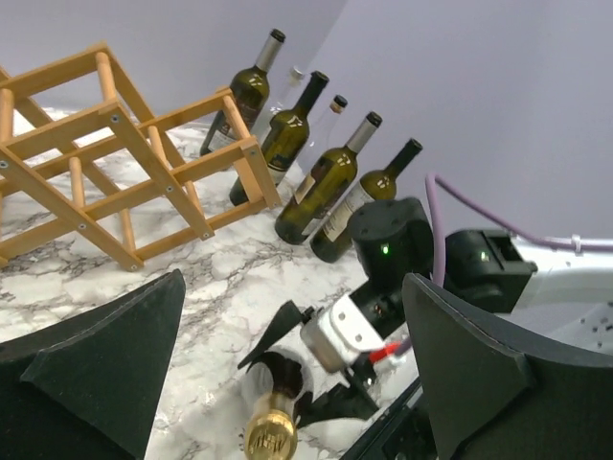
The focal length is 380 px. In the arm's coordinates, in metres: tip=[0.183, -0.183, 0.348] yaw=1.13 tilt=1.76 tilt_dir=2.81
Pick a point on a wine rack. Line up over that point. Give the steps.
Wine rack: at (149, 152)
Where the gripper would land: below the picture
Offset right in the picture ~ -0.102 m
Offset up in the picture ~ 0.246 m
Picture right, in the arm's axes = (cos(yaw), sin(yaw)) = (cos(1.13), sin(1.13)) = (0.427, 0.904)
Picture up, in the arm's axes = (-sin(yaw), cos(yaw)) = (-0.904, 0.427)
Move = offset right * picture right + offset up * picture up = -0.102 * (0.427, 0.904) + 0.246 * (-0.904, 0.427) = (-0.266, 0.013) m
New position = tip + move = (0.183, -0.183) + (-0.266, 0.013) = (-0.083, -0.170) m
Distance to move = sqrt((-0.266)**2 + 0.013**2) = 0.266 m
Lined up before moving (within 0.02 m)? 0.266 >= 0.02, so no
